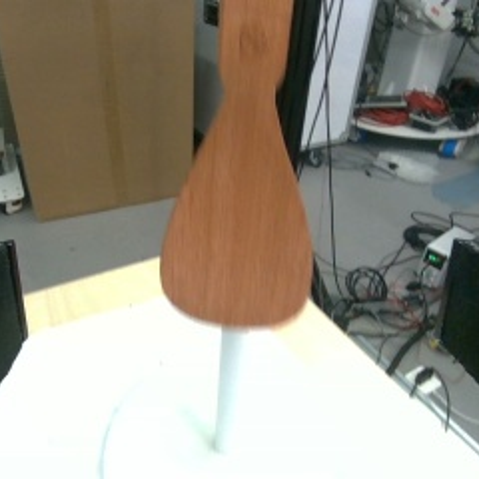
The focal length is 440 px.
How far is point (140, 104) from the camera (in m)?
1.794
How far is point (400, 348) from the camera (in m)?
1.332
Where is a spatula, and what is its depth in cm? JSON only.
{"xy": [238, 250], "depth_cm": 21.9}
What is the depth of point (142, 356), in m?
0.475
